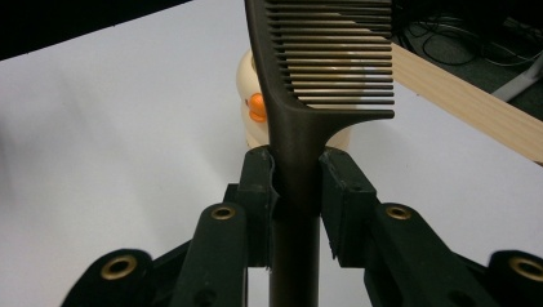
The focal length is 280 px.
Estimate depth: the spot at pixel x=354, y=72.
Answer: I'd say 9.6 centimetres.
Does the spot at pixel x=179, y=230 appear deeper in the image than the spot at pixel x=219, y=115? (yes/no)
Answer: No.
whether the spot at pixel x=298, y=167 is farther from the viewer than the spot at pixel x=439, y=59
(yes/no)
Answer: No.
depth of the spot at pixel x=374, y=66
Answer: It's roughly 9.6 centimetres from the lens.
